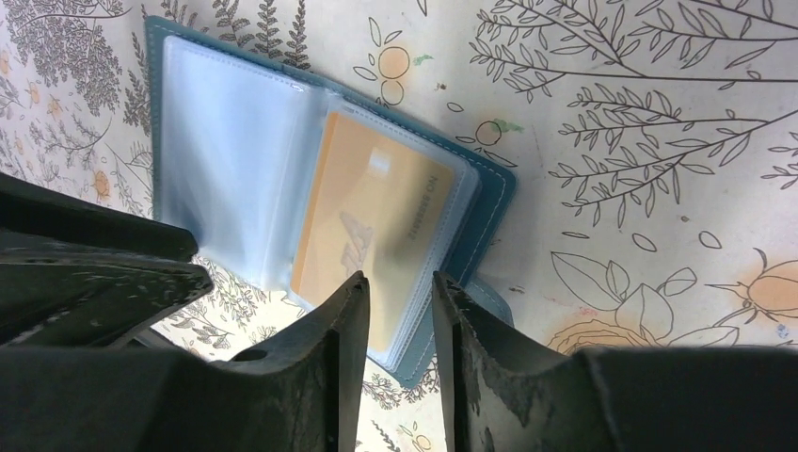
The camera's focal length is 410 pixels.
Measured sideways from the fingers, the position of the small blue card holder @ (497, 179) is 3 centimetres to the right.
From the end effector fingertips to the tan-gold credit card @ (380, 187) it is 3 centimetres.
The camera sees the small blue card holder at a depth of 13 centimetres.
